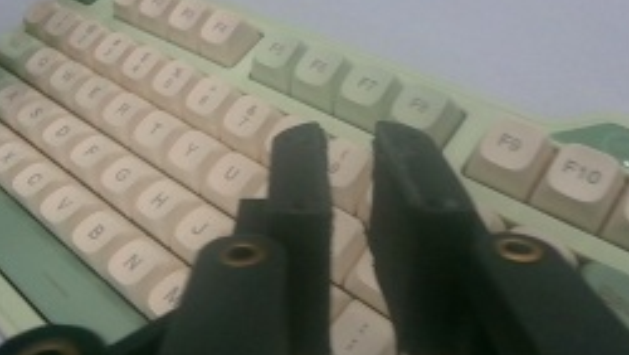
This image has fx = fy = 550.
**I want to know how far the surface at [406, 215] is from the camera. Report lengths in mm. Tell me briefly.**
In this image, the depth of the surface at [406, 215] is roughly 82 mm.

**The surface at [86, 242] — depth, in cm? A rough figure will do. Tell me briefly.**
The surface at [86, 242] appears at a camera distance of 16 cm.

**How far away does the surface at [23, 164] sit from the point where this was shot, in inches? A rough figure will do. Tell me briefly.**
The surface at [23, 164] appears at a camera distance of 7 in.

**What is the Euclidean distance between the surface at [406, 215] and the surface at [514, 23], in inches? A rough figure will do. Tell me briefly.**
The distance of the surface at [406, 215] from the surface at [514, 23] is about 7 in.

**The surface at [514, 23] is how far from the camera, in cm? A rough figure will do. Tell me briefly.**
Along the camera's viewing axis, the surface at [514, 23] is 23 cm out.

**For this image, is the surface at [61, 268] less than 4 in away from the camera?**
no

